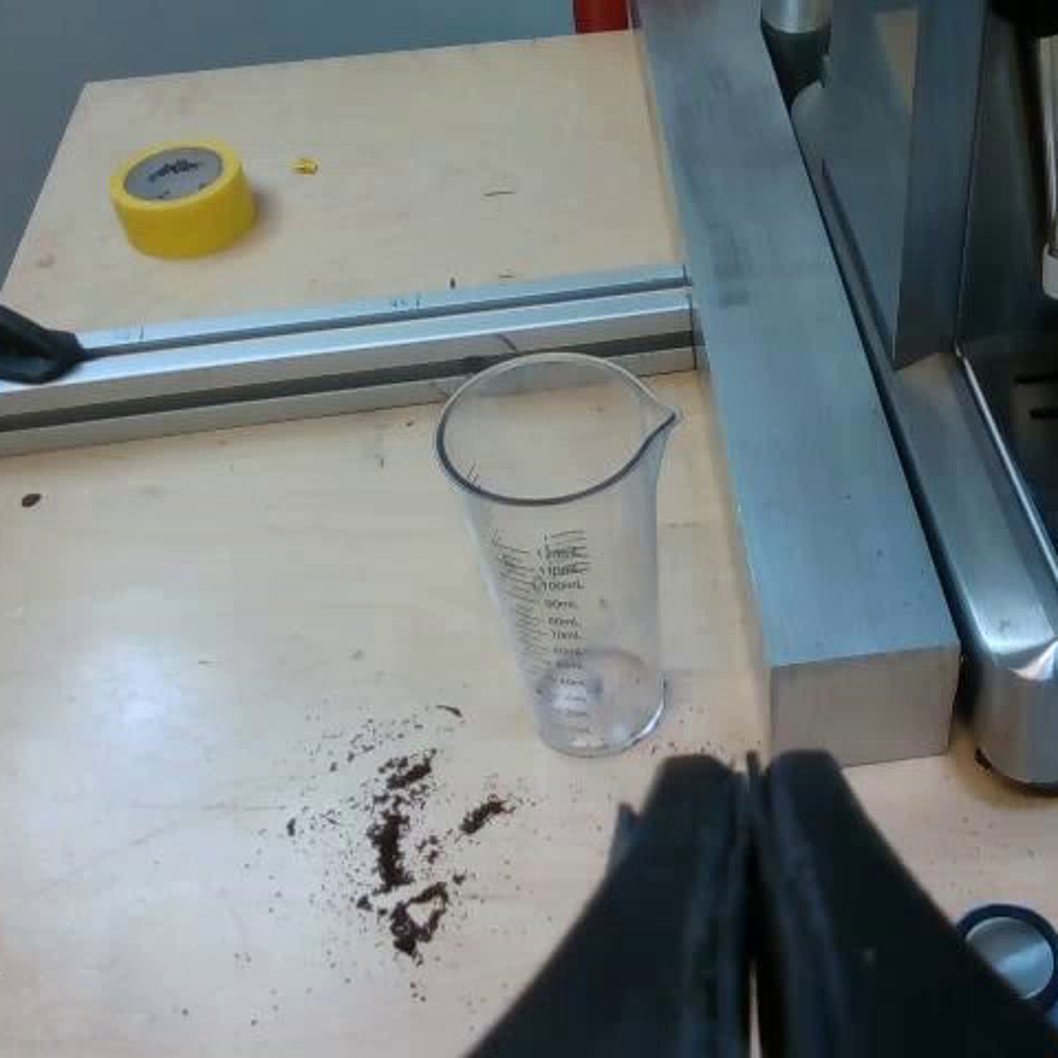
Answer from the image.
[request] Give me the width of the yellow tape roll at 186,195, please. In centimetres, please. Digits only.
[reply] 5.3
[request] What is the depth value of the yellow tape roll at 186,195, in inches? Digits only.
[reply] 21.9
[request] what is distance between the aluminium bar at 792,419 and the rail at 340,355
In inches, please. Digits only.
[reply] 7.0
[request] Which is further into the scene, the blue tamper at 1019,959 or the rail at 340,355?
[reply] rail
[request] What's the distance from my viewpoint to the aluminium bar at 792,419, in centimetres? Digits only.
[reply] 40.8
